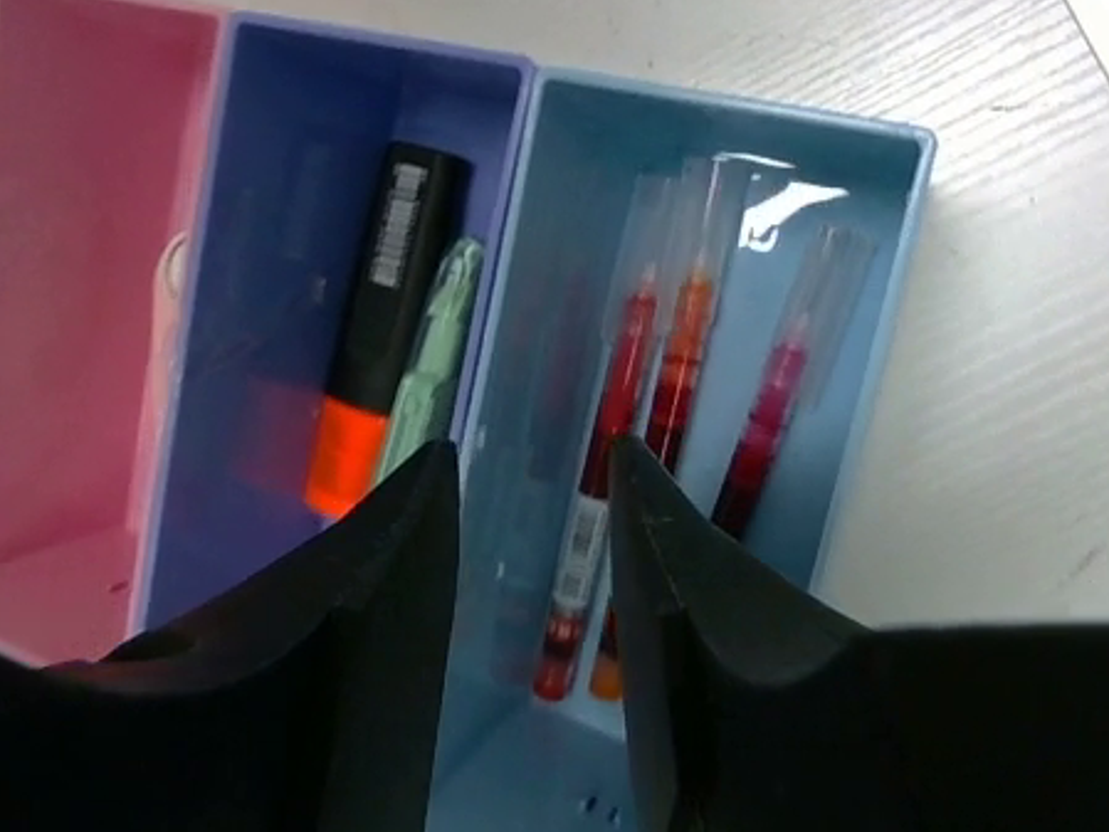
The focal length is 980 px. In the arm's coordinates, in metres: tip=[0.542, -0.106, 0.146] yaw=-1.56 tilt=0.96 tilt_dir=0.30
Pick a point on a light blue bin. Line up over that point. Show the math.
Light blue bin: pixel (532, 813)
Going straight down, the gripper lands at: (702, 419)
Gap right in the image ≈ -0.032 m
Gap up in the image ≈ -0.089 m
Image right, in the arm's axes = (cos(yaw), sin(yaw)) = (cos(-1.56), sin(-1.56)) = (0.011, -1.000)
Image up, in the arm's axes = (-sin(yaw), cos(yaw)) = (1.000, 0.011)
Move = gap right × image right + gap up × image up = -0.032 × (0.011, -1.000) + (-0.089) × (1.000, 0.011) = (-0.089, 0.031) m
Target = tip + move = (0.542, -0.106) + (-0.089, 0.031) = (0.453, -0.075) m
Length of the move = √((-0.089)² + 0.031²) = 0.094 m
Lined up already (within 0.02 m)? 0.094 ≥ 0.02, so no
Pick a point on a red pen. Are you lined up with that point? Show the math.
Red pen: pixel (631, 327)
Going straight down, the gripper lands at: (702, 419)
Gap right in the image ≈ -0.016 m
Gap up in the image ≈ 0.023 m
Image right, in the arm's axes = (cos(yaw), sin(yaw)) = (cos(-1.56), sin(-1.56)) = (0.011, -1.000)
Image up, in the arm's axes = (-sin(yaw), cos(yaw)) = (1.000, 0.011)
Move = gap right × image right + gap up × image up = -0.016 × (0.011, -1.000) + 0.023 × (1.000, 0.011) = (0.023, 0.016) m
Target = tip + move = (0.542, -0.106) + (0.023, 0.016) = (0.565, -0.090) m
Length of the move = √(0.023² + 0.016²) = 0.028 m
Lined up (within 0.02 m)? 0.028 ≥ 0.02, so no
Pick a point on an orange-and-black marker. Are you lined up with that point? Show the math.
Orange-and-black marker: pixel (411, 225)
Going straight down, the gripper lands at: (702, 419)
Gap right in the image ≈ -0.073 m
Gap up in the image ≈ 0.051 m
Image right, in the arm's axes = (cos(yaw), sin(yaw)) = (cos(-1.56), sin(-1.56)) = (0.011, -1.000)
Image up, in the arm's axes = (-sin(yaw), cos(yaw)) = (1.000, 0.011)
Move = gap right × image right + gap up × image up = -0.073 × (0.011, -1.000) + 0.051 × (1.000, 0.011) = (0.050, 0.074) m
Target = tip + move = (0.542, -0.106) + (0.050, 0.074) = (0.592, -0.032) m
Length of the move = √(0.050² + 0.074²) = 0.089 m
Lined up (within 0.02 m)? 0.089 ≥ 0.02, so no
